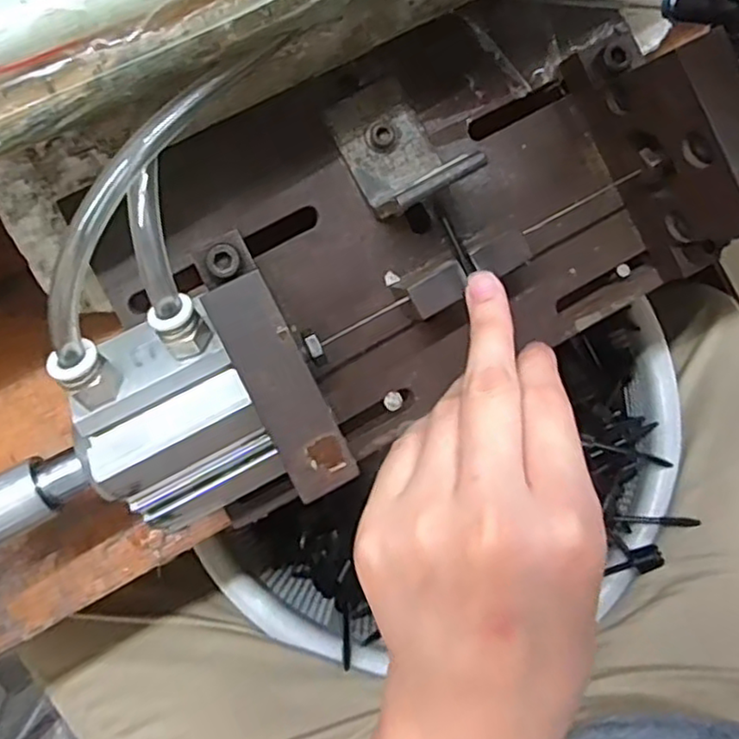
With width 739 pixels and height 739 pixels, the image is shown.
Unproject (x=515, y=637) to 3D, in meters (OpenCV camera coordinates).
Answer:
(0.039, 0.069, 0.192)

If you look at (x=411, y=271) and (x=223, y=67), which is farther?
(x=411, y=271)

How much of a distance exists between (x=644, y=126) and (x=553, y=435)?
0.425 ft

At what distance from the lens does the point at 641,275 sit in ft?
0.97

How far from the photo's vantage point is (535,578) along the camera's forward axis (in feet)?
0.61

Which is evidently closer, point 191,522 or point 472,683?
point 472,683

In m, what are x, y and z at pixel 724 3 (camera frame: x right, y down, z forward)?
(0.121, -0.125, 0.212)

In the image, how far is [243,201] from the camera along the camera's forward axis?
265 mm

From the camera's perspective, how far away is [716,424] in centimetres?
47.6

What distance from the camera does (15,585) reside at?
0.961 ft

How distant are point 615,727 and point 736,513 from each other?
6.16 inches

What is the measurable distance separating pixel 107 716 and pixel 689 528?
0.38 m

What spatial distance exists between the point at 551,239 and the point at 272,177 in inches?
4.80

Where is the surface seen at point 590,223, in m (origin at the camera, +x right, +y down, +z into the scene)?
(0.096, -0.066, 0.287)

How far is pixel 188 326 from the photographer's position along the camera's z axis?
20.3 centimetres

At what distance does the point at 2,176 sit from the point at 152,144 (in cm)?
10.4

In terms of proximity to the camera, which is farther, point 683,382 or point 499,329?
point 683,382

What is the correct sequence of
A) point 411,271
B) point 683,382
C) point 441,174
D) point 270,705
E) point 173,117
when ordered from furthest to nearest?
point 683,382, point 270,705, point 411,271, point 441,174, point 173,117

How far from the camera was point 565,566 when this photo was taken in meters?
0.18

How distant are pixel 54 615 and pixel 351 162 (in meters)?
0.22

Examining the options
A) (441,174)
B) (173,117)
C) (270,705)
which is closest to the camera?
(173,117)

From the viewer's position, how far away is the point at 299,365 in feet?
0.67

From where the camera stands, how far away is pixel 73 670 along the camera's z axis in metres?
0.45
